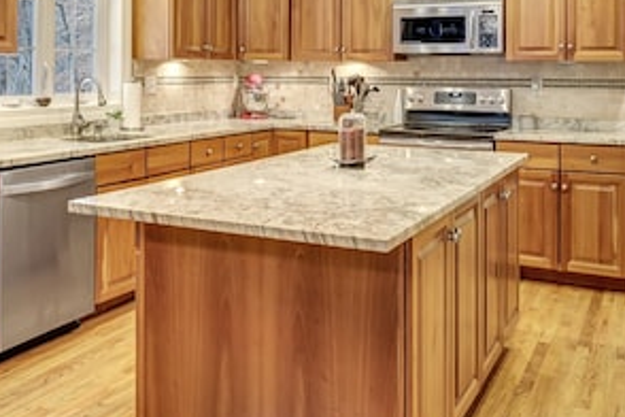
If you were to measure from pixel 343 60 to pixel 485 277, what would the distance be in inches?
117

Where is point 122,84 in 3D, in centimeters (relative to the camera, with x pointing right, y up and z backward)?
(-127, 83, -482)

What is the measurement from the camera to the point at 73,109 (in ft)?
14.6

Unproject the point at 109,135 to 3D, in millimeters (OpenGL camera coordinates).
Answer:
(-1206, 435, -4328)

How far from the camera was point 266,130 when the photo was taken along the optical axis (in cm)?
536

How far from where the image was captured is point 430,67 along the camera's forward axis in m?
5.59

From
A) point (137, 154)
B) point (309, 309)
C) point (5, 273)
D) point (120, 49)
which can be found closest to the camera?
point (309, 309)

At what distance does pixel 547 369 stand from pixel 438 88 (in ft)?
8.42

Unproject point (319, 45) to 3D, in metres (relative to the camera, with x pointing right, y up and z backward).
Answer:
(0.05, 1.24, -5.61)

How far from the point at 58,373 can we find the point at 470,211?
1916 mm

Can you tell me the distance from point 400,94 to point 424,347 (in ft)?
12.1

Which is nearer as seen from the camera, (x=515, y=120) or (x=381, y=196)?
(x=381, y=196)

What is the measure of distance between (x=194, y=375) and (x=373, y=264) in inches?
28.3

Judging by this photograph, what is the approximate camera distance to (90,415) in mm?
2917

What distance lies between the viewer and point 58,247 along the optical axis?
11.7 ft

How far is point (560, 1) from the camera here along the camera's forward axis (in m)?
4.85

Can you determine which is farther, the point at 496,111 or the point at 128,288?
the point at 496,111

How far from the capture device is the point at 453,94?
17.9 ft

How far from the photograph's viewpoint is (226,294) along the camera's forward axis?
2.29 meters

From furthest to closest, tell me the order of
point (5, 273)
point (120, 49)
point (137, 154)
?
point (120, 49) > point (137, 154) > point (5, 273)

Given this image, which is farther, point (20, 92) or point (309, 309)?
point (20, 92)

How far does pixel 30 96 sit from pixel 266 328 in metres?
2.65

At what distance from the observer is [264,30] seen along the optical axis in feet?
18.6
